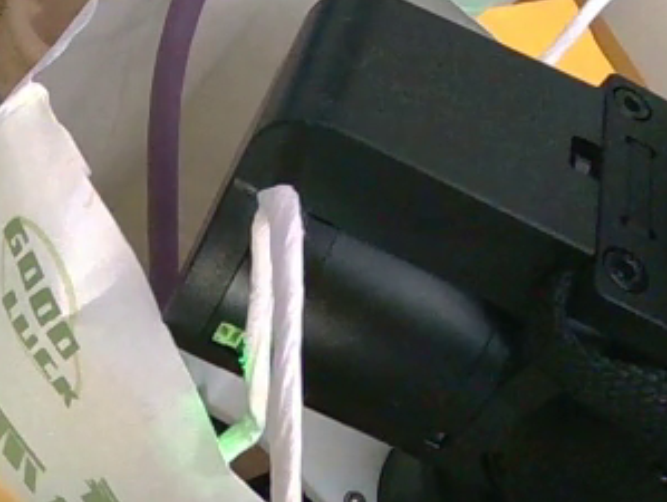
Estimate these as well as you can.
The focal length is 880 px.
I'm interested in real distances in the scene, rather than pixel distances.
Q1. If I drew a straight line from the spot at (371, 21) to the spot at (400, 128), how long would it be? Use a full sentence.
A1. Measured in 3D, the distance from the spot at (371, 21) to the spot at (400, 128) is 21 millimeters.

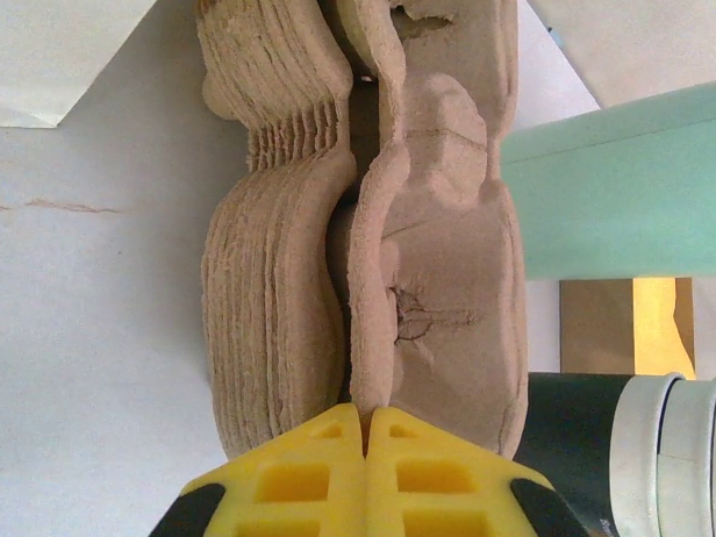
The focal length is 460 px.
Q2. If I drew a straight line from the spot at (713, 292) to the spot at (650, 183), how long would it be? Use a full sentence.
A2. Measured in 3D, the distance from the spot at (713, 292) to the spot at (650, 183) is 518 millimeters.

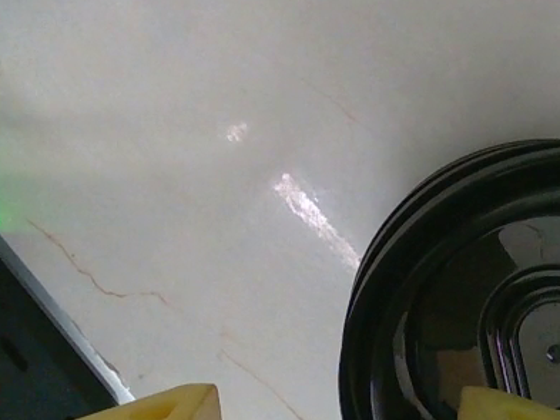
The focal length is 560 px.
Q3. If I drew a straight line from the spot at (436, 39) to the spot at (101, 261), how long would it be? Use a full sentence.
A3. Measured in 3D, the distance from the spot at (436, 39) to the spot at (101, 261) is 140 millimeters.

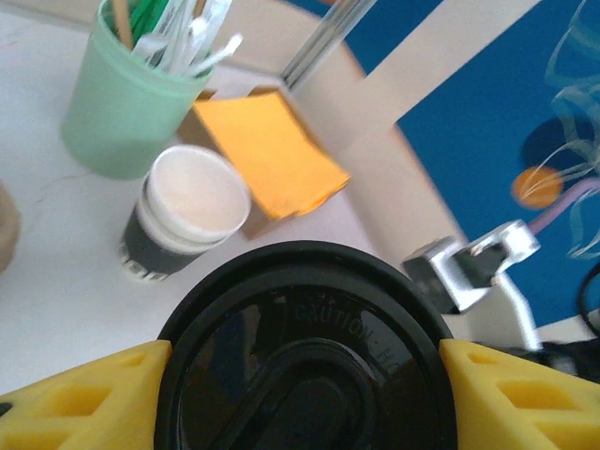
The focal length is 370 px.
Q4. If I drew a straight line from the spot at (559, 49) to the spot at (129, 308), how long would it be? Use a full sentence.
A4. Measured in 3D, the distance from the spot at (559, 49) to the spot at (129, 308) is 643 millimeters.

